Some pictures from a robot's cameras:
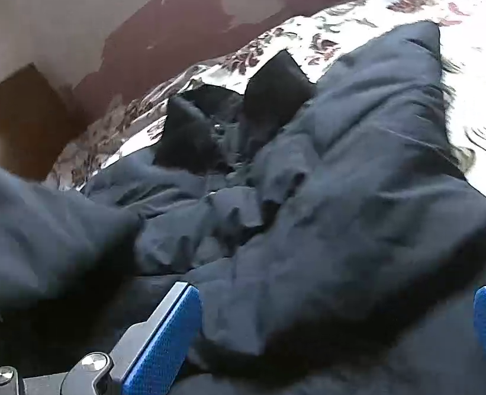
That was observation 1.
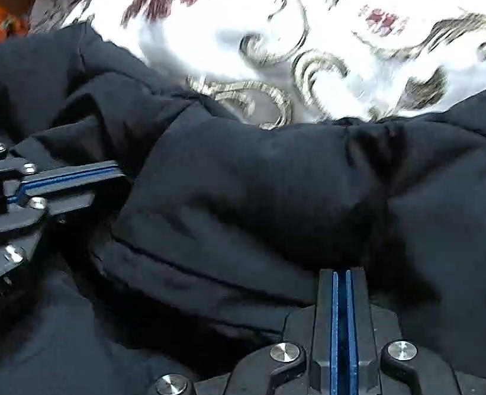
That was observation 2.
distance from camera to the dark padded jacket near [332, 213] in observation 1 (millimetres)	183
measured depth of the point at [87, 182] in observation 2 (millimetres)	135
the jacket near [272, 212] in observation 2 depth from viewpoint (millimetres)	114
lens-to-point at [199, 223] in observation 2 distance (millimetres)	120
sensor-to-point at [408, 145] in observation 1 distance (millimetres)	172
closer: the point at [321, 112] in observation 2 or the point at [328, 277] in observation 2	point at [328, 277] in observation 2
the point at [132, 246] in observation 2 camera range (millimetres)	120
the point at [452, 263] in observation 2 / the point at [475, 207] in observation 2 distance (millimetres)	19
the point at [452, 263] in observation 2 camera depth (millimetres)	88
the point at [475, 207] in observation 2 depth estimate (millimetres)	91
